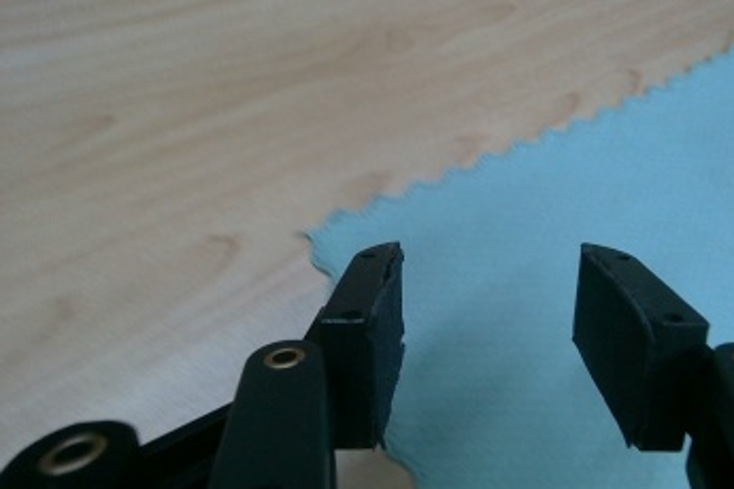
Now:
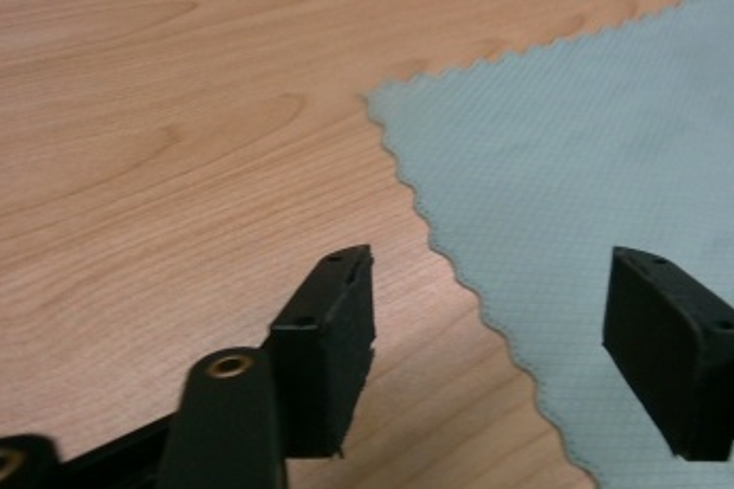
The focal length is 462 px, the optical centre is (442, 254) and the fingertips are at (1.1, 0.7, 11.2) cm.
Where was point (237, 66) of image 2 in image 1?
[155, 202]
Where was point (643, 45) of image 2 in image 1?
[650, 129]
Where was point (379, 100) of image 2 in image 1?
[327, 238]
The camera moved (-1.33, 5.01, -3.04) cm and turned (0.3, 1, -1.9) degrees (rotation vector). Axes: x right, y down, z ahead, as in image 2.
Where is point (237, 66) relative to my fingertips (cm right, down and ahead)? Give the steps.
Match in image 1: (155, 202)
Lens distortion: small
Without the rotation = (155, 202) rotated by (-0.3, -1, 1.9) degrees = (146, 194)
Disparity in y = 194 - 66 = 128 px
Pixels from centre = 194 - 254 = -60 px
Depth = (focal length * move down - pixels from centre * move ahead) / disparity = (462 * 5.01 - (-60) * (-3.04)) / 128 = (2314.62 - 182.4) / 128 = 2132.22 / 128 = 16.7 cm
Right of the camera = (x - centre x) * depth / focal length = (237 - 442) * 16.7 / 462 = -7.4 cm
Down from the camera = (y - centre y) * depth / focal length = (66 - 254) * 16.7 / 462 = -6.8 cm
From the fingertips = (right, down, depth) - fingertips = (-7.4, -6.8, 16.7) - (1.1, 0.7, 11.2) = (-8.5, -7.5, 5.5) cm
Would the fingertips close on that exact spot? no
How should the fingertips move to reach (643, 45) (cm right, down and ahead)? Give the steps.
Match in image 1: (650, 129)
Lens distortion: small
Without the rotation = (650, 129) rotated by (-0.3, -1, 1.9) degrees = (644, 139)
Disparity in y = 139 - 45 = 94 px
Pixels from centre = 139 - 254 = -115 px
Depth = (focal length * move down - pixels from centre * move ahead) / disparity = (462 * 5.01 - (-115) * (-3.04)) / 94 = (2314.62 - 349.6) / 94 = 1965.02 / 94 = 20.9 cm
Right of the camera = (x - centre x) * depth / focal length = (643 - 442) * 20.9 / 462 = 9.1 cm
Down from the camera = (y - centre y) * depth / focal length = (45 - 254) * 20.9 / 462 = -9.5 cm
From the fingertips = (right, down, depth) - fingertips = (9.1, -9.5, 20.9) - (1.1, 0.7, 11.2) = (8.0, -10.2, 9.7) cm
Would the fingertips close on that exact spot? no
